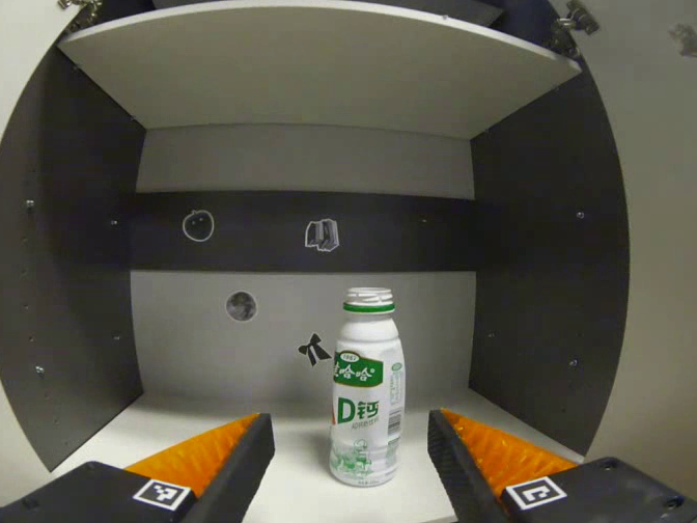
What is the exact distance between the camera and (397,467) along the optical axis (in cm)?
25.4

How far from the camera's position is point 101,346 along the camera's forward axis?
0.303 m

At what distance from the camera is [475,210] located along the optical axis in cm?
49.2

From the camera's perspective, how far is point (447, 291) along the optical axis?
487 mm

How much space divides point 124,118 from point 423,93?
389 mm

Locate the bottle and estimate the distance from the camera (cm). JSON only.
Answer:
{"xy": [367, 390], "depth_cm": 23.3}

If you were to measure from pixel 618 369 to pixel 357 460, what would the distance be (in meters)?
0.243

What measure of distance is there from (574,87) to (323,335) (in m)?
0.476

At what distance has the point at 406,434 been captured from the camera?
1.143 ft

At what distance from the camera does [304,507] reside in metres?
0.205

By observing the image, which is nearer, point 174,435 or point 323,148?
point 174,435

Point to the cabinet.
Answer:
(51, 297)

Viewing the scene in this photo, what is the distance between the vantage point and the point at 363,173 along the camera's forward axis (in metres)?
0.467

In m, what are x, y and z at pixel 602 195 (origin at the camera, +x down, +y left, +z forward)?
(-0.069, -0.234, 0.235)

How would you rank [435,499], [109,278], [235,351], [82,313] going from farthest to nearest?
[235,351] > [109,278] > [82,313] > [435,499]

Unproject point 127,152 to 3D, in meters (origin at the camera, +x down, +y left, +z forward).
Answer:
(-0.168, 0.301, 0.355)

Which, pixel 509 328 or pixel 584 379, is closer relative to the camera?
pixel 584 379

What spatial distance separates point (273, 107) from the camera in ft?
1.265

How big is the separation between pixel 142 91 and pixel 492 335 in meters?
0.593
